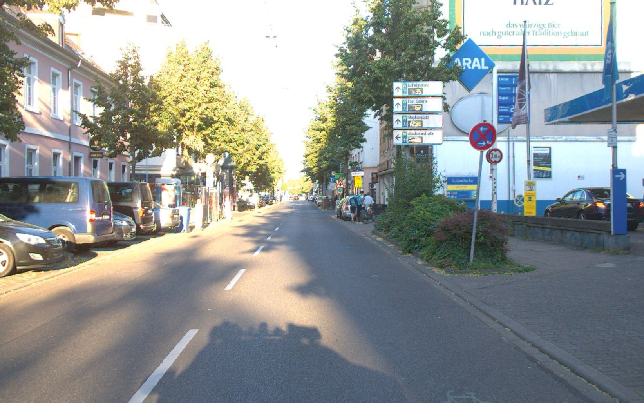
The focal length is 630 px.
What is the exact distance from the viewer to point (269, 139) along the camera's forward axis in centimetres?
6927

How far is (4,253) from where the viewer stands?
12.3 metres

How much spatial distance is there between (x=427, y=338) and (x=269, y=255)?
947 centimetres

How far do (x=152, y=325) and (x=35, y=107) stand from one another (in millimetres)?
25277

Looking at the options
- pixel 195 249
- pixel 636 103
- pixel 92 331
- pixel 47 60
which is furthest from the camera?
pixel 47 60

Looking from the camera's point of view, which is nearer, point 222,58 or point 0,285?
point 0,285

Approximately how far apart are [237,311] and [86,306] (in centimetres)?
235

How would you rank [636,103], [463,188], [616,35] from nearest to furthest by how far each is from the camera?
[616,35]
[636,103]
[463,188]

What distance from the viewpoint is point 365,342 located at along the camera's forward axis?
6.70 m

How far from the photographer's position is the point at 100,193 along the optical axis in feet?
55.2

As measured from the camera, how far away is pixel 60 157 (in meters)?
32.4

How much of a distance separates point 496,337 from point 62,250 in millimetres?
9549

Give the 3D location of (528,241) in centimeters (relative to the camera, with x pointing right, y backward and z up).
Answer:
(613, -1881, -113)

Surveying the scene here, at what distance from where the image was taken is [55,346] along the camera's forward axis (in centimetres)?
654

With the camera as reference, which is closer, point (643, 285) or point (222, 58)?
point (643, 285)

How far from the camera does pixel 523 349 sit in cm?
648

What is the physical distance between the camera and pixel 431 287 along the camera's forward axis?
10.7 meters

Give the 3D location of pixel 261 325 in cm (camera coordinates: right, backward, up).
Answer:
(-71, -735, -137)

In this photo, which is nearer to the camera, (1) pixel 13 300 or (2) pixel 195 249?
(1) pixel 13 300

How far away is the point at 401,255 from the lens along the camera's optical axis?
16483mm

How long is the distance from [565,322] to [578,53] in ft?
105

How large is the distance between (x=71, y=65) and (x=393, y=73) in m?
18.5

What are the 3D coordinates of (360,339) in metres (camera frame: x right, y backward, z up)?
(0.41, -6.80, -1.41)
